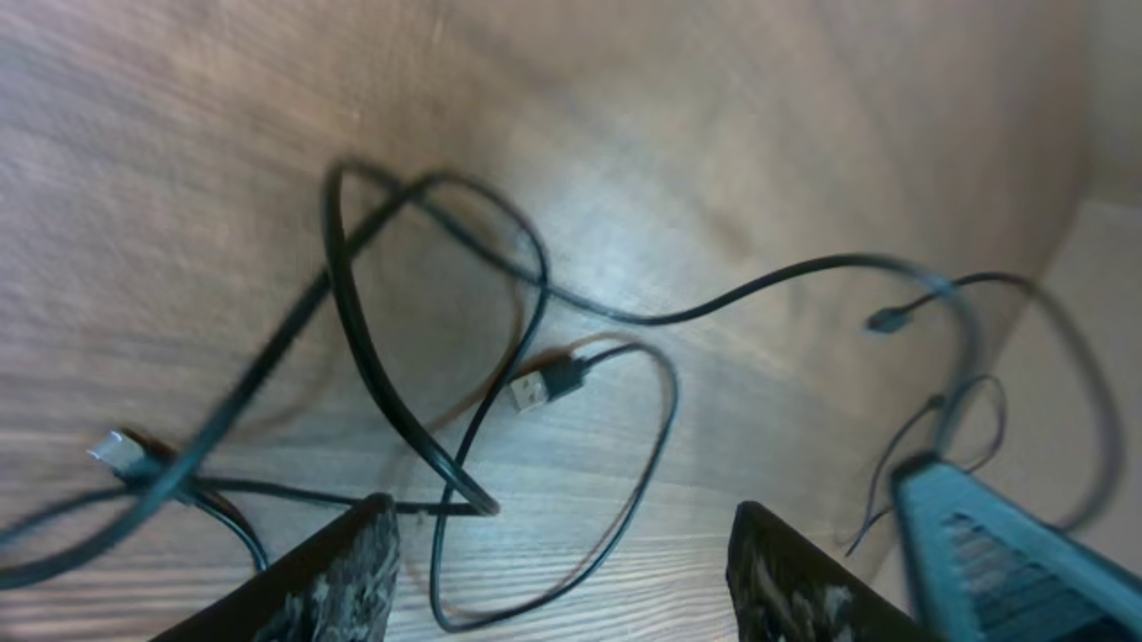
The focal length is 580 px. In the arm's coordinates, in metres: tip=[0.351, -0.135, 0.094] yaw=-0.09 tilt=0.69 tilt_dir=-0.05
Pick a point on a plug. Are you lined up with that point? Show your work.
Plug: pixel (554, 380)
Spot straight below the gripper: (339, 320)
Error right in the picture ≈ 0.081 m
Error up in the picture ≈ -0.050 m
Picture right, in the arm's axes = (cos(yaw), sin(yaw)) = (cos(-0.09), sin(-0.09)) = (0.996, -0.090)
Picture up, in the arm's axes = (-sin(yaw), cos(yaw)) = (0.090, 0.996)
Move = error right × picture right + error up × picture up = 0.081 × (0.996, -0.090) + (-0.050) × (0.090, 0.996) = (0.076, -0.057) m
Target = tip + move = (0.351, -0.135) + (0.076, -0.057) = (0.427, -0.192) m
Length of the move = √(0.076² + (-0.057)²) = 0.095 m
Lined up (within 0.02 m)? 0.095 ≥ 0.02, so no
